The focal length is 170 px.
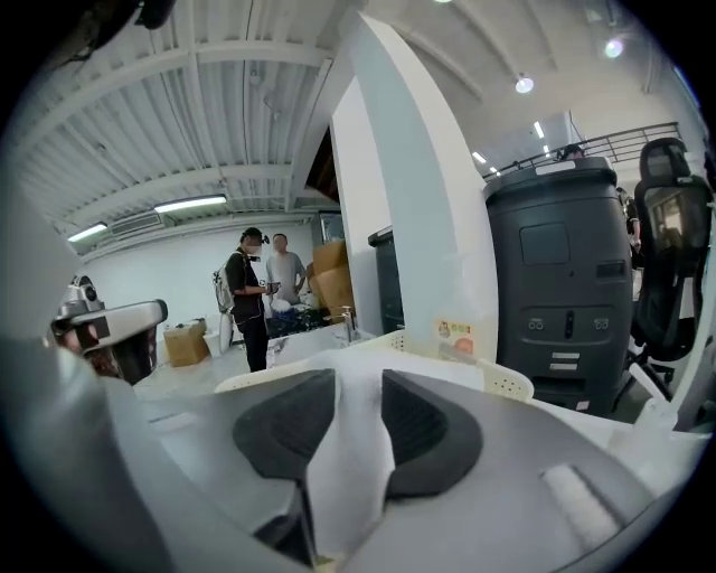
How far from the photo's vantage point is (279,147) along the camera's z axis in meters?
1.76

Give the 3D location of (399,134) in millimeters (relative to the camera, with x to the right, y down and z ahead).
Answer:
(132, -456, 398)

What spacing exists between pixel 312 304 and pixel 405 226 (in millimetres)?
1273

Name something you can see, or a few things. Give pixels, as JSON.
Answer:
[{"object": "white towel", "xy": [352, 448]}]

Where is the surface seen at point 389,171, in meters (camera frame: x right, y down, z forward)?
(0.109, -0.369, 0.477)

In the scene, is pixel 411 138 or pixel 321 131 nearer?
pixel 411 138

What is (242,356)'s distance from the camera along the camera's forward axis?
242.9 cm

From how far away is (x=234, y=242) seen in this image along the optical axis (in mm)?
3075

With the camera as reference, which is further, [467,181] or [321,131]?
[321,131]

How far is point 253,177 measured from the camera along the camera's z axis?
2.02 meters

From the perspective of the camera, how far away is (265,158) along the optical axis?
1.89 metres

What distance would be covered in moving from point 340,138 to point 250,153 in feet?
4.71

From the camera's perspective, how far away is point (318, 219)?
2.18 metres

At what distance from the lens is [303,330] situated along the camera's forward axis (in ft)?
4.49

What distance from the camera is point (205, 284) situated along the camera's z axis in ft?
9.26

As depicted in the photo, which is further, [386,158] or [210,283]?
[210,283]

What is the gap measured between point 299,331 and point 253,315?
561mm

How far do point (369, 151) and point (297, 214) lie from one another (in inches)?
95.31
